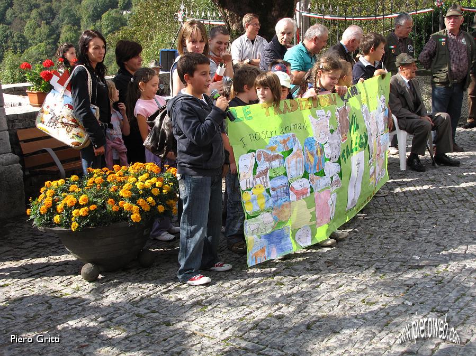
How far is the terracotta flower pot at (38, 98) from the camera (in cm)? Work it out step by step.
Opposite edges: (26, 93), (47, 93)
Actual size: about 30.5 cm
Size in the image = 47 - 26 = 21 px
Focal length: about 540 px
Distance from the camera = focal length * actual size / size in the image = 540 * 30.5 / 21 = 784.3 cm
